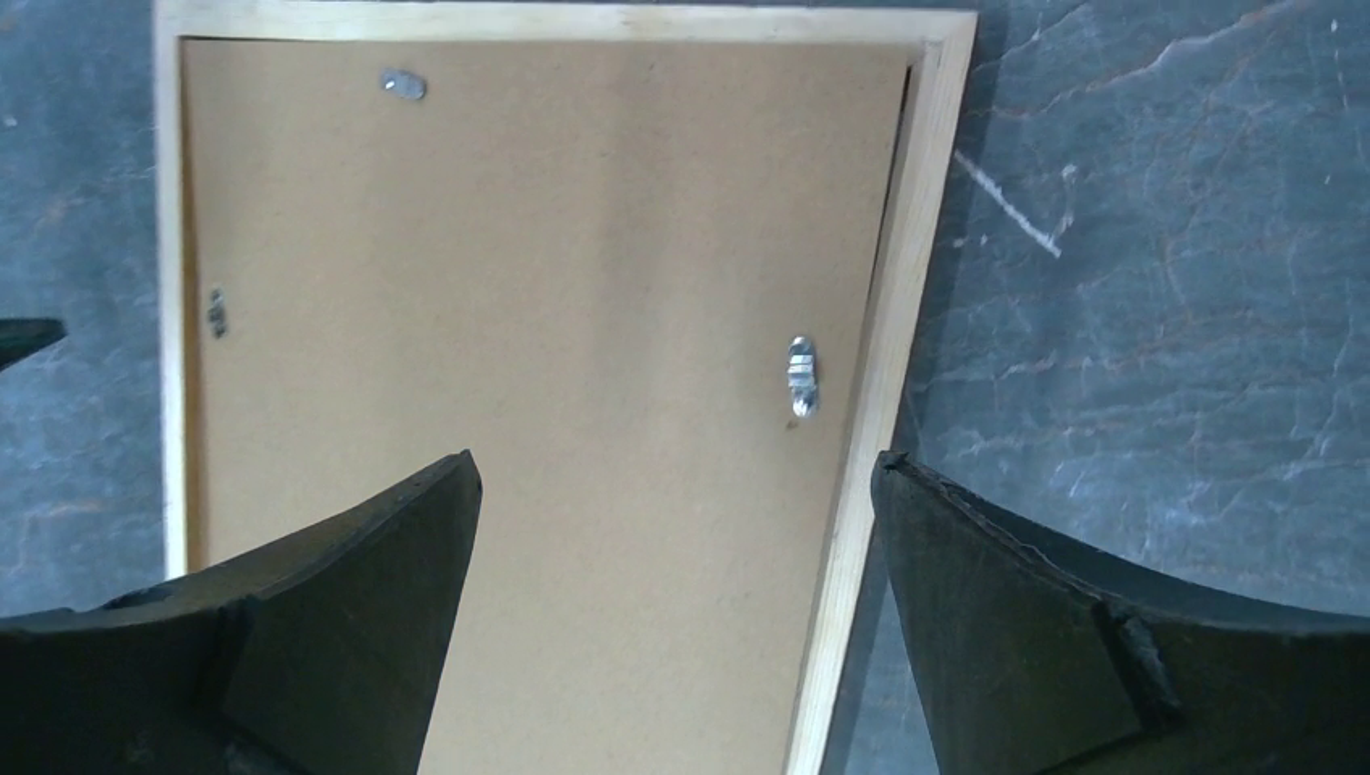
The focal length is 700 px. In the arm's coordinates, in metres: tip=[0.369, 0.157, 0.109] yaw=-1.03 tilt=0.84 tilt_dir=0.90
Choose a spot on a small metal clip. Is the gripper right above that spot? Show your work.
Small metal clip: pixel (802, 372)
Going straight down, the gripper lands at: (772, 413)
Gap right in the image ≈ 0.010 m
Gap up in the image ≈ 0.014 m
Image right, in the arm's axes = (cos(yaw), sin(yaw)) = (cos(-1.03), sin(-1.03)) = (0.515, -0.857)
Image up, in the arm's axes = (-sin(yaw), cos(yaw)) = (0.857, 0.515)
Move = gap right × image right + gap up × image up = 0.010 × (0.515, -0.857) + 0.014 × (0.857, 0.515) = (0.017, -0.001) m
New position = tip + move = (0.369, 0.157) + (0.017, -0.001) = (0.386, 0.156) m
Length of the move = √(0.017² + (-0.001)²) = 0.017 m
Lined up (within 0.02 m)? 0.017 < 0.02, so yes
